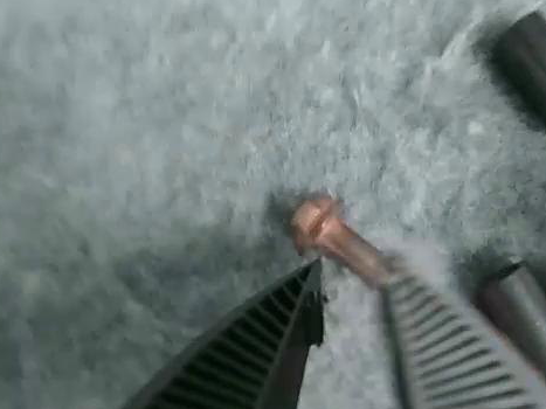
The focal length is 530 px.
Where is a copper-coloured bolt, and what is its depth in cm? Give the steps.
Position in the image: (319, 229)
Opposite edges: (301, 207), (369, 284)
Size in pixels = √((369 - 301)² + (284 - 207)²) = 103 px
Actual size ≈ 2.9 cm
Depth = focal length × actual size / size in pixels = 530 × 2.9 / 103 = 14.9 cm
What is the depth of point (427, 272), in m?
0.15
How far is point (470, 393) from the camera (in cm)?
8.5
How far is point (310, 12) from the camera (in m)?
0.17
